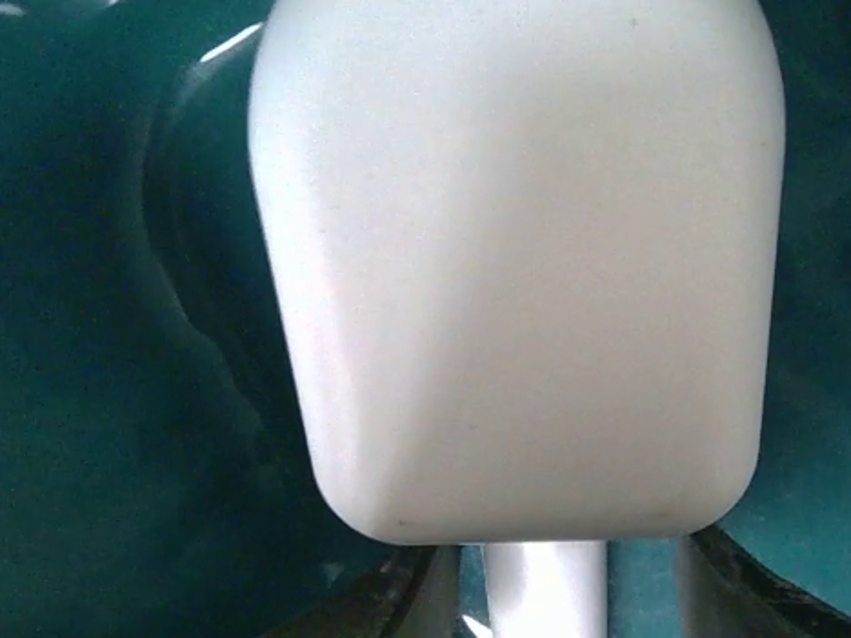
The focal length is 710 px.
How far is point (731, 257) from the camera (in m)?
0.09
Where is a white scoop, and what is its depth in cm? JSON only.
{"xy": [519, 173], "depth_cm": 8.8}
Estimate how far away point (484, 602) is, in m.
0.15
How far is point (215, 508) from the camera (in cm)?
12.8
